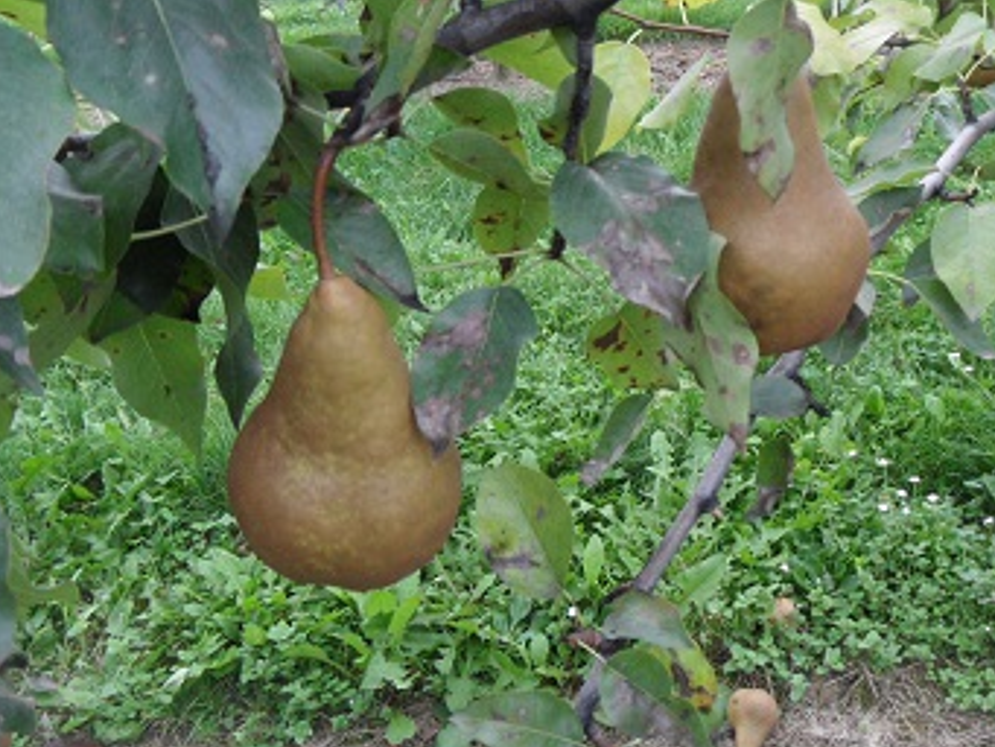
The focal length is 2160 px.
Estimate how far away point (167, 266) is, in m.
0.721
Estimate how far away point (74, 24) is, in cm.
56.8
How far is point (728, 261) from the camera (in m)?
0.680
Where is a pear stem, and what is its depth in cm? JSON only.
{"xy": [322, 208], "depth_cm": 65.5}
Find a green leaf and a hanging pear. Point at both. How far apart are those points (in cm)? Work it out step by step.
Green leaf: at (167, 45), depth ≈ 56.8 cm
Hanging pear: at (339, 447), depth ≈ 67.2 cm
Difference across the image ≈ 11.6 cm
Depth difference = 67.2 - 56.8 = 10.4 cm
Distance = √(difference across the image² + depth difference²) = √(11.6² + 10.4²) = 15.6 cm
